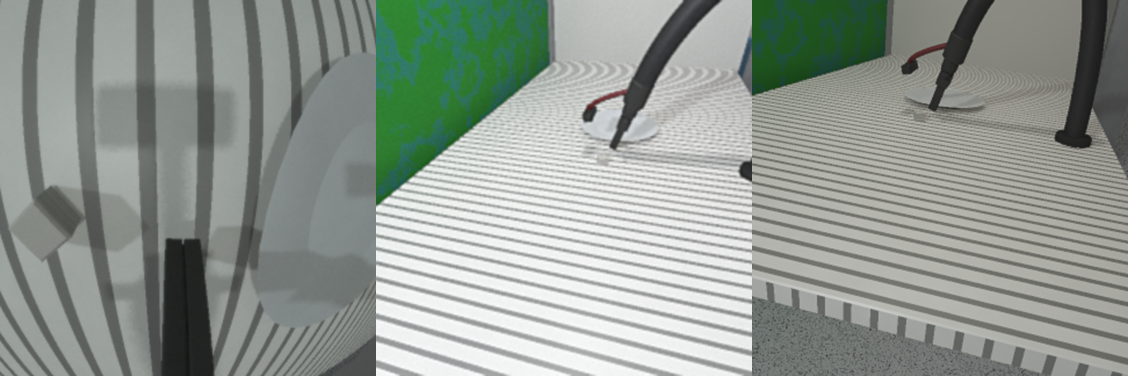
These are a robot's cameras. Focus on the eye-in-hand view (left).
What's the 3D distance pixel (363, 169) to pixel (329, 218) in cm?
They're about 5.4 centimeters apart.
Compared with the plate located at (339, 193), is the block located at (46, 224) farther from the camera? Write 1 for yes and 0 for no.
0
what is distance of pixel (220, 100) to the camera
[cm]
I'd say 10.8 centimeters.
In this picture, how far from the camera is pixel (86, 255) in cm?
Estimated at 11.4 centimeters.
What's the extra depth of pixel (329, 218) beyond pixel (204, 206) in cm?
The gap is 2.5 centimeters.
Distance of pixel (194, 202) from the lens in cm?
That's 12.0 centimeters.
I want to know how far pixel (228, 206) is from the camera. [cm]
Pixel (228, 206) sits about 12.6 centimeters away.
